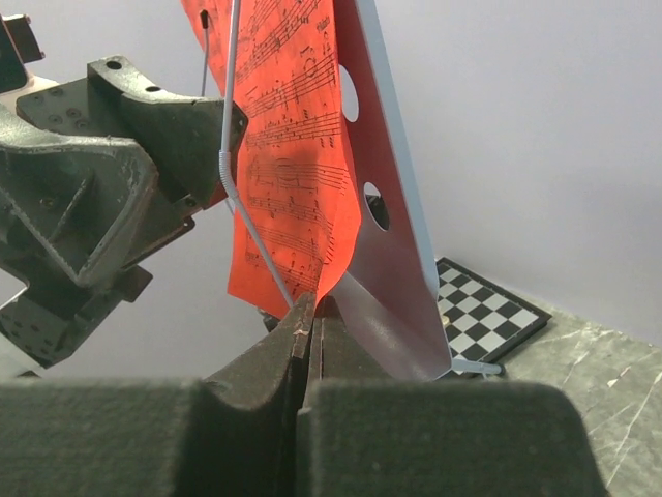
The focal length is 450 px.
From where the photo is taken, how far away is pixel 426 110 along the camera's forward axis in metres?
0.803

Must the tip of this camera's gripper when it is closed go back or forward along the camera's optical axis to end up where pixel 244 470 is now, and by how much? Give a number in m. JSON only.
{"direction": "back", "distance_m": 0.098}

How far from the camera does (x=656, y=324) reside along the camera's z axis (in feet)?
2.046

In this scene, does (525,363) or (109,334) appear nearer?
(525,363)

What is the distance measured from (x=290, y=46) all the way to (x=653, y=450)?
63.3cm

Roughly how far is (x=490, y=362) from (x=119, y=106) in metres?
0.666

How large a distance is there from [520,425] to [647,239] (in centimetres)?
66.2

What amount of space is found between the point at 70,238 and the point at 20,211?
2.8 centimetres

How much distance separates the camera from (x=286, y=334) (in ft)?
0.341

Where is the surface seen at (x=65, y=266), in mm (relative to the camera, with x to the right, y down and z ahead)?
(-120, 8, 203)

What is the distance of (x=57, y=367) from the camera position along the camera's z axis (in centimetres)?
78.8

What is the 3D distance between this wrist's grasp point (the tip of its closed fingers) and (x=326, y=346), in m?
0.053

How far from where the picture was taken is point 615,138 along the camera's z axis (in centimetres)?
53.0

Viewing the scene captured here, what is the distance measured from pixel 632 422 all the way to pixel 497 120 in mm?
451

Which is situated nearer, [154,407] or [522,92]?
[154,407]

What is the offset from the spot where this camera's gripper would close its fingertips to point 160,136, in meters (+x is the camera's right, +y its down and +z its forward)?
(-0.082, -0.075, 0.079)

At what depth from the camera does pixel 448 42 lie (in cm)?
67.1

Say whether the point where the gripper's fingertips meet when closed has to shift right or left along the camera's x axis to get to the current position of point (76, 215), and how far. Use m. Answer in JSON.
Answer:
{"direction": "left", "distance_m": 0.107}

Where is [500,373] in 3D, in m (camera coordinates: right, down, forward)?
(0.272, 0.200, 0.719)

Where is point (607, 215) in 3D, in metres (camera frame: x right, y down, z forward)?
(0.372, -0.044, 0.597)

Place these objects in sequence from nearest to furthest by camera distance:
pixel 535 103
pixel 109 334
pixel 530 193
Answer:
pixel 535 103 → pixel 530 193 → pixel 109 334

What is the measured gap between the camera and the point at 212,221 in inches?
33.88

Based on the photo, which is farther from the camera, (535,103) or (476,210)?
(476,210)

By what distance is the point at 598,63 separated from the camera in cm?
50.1

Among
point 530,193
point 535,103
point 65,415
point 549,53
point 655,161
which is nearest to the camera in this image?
point 65,415

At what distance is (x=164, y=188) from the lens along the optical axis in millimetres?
239

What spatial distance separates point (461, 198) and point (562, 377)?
36.0cm
